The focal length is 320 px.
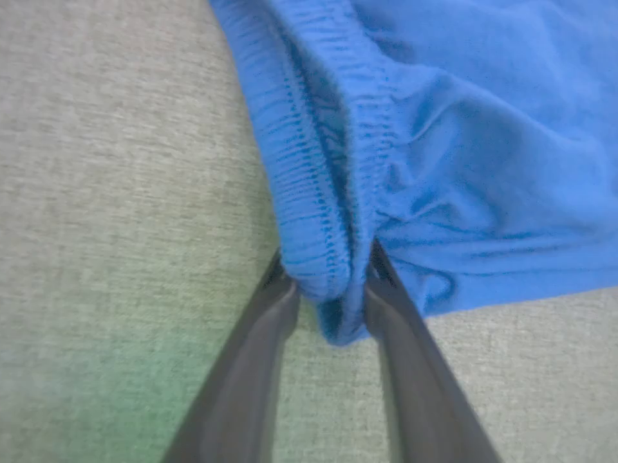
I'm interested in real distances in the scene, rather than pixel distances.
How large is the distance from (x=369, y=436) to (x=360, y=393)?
1.5cm

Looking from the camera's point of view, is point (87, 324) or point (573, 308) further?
point (573, 308)

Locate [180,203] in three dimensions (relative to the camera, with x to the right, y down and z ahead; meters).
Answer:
(-0.037, -0.008, 0.092)

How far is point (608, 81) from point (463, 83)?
0.075 m

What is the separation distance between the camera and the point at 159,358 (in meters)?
0.092

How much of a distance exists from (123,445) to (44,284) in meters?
0.051

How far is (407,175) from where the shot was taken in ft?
0.307

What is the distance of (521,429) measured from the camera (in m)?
0.115

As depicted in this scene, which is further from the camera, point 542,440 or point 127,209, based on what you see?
point 542,440

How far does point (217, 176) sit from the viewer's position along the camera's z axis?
9.4 centimetres

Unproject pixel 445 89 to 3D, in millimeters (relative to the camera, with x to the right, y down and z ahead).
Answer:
(41, -43, 92)

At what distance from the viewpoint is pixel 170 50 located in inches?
3.67

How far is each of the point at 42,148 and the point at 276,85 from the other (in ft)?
0.222

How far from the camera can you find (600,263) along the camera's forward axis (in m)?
0.114

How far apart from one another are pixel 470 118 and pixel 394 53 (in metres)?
0.031

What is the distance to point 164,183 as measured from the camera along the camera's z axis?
3.62 inches

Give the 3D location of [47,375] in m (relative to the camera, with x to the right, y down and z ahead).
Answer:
(-0.072, 0.040, 0.087)

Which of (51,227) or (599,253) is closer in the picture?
(51,227)

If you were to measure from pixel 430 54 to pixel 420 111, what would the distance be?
2.2 centimetres

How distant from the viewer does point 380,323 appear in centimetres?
7.2

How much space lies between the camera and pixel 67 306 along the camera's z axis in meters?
0.087
